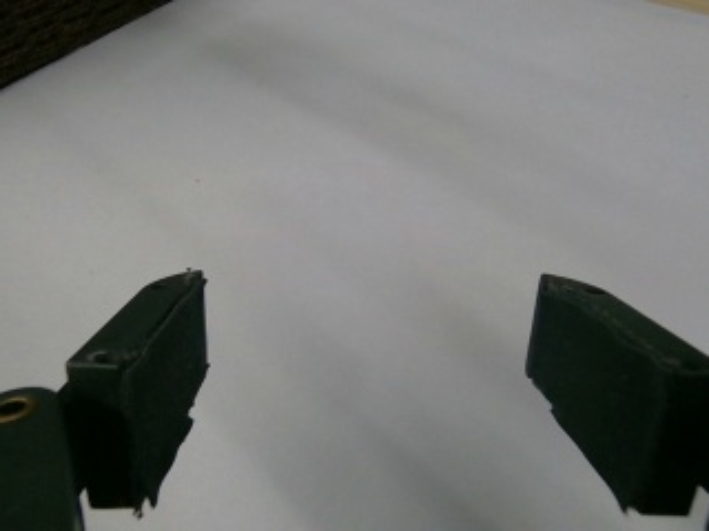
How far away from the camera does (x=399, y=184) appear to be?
0.24 metres

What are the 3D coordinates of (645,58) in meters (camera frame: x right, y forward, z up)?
(0.172, 0.296, 0.123)

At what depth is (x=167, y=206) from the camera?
0.803ft

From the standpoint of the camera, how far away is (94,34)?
1.121ft

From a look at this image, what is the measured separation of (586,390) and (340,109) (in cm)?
23.4

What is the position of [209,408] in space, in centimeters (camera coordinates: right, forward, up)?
(-5.6, 18.1, -5.5)

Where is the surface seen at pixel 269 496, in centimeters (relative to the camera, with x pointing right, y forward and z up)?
(-2.9, 16.2, -7.9)

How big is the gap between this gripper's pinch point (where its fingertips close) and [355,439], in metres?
0.08

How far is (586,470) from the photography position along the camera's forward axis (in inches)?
6.47

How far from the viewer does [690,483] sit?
0.236ft

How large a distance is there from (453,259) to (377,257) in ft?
0.11

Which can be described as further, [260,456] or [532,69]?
[532,69]

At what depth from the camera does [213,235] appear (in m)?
0.23

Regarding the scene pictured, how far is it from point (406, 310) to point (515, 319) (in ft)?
0.14

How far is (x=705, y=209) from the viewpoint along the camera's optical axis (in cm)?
22.7

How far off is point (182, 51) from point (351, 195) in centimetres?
19.0

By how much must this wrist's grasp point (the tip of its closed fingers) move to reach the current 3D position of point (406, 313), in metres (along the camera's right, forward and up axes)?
(0.020, 0.090, -0.013)

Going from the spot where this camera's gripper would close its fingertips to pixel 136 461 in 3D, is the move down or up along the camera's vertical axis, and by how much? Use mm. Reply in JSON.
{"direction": "down", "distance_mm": 21}

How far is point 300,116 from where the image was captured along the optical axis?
28.2 centimetres

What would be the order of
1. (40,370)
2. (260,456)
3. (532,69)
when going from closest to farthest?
1. (260,456)
2. (40,370)
3. (532,69)

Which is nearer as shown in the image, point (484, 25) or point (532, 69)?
point (532, 69)

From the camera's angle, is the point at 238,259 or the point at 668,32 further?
the point at 668,32

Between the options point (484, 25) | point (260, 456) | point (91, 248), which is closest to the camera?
point (260, 456)

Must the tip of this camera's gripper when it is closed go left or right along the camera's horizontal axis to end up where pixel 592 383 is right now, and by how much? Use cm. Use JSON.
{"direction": "right", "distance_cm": 3.9}

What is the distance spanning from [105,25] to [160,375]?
1.215 ft

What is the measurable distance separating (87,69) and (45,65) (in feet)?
0.12

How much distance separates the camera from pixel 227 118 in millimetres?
285
